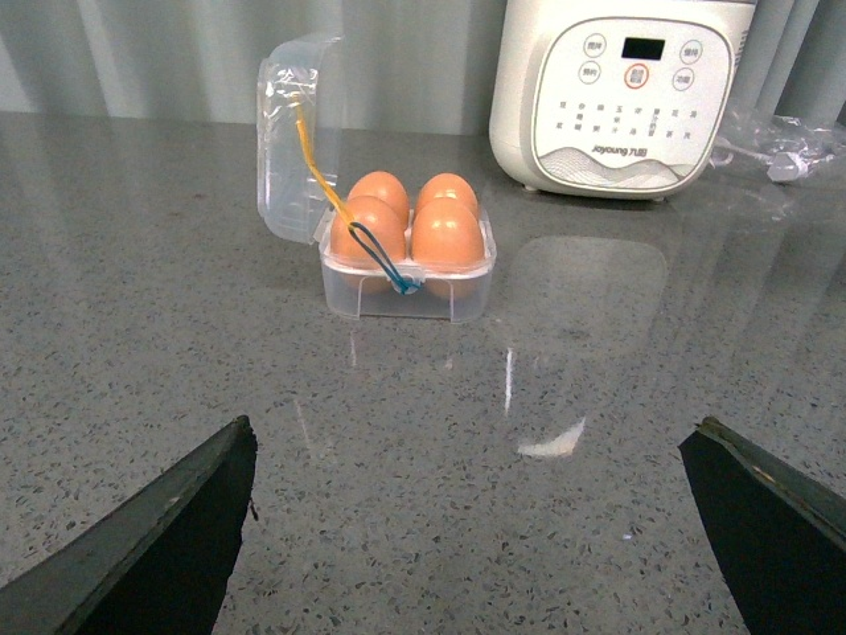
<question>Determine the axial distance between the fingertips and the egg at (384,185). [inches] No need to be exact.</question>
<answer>9 inches or so.</answer>
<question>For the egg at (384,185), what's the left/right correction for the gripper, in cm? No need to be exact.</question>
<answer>About 3 centimetres to the left.</answer>
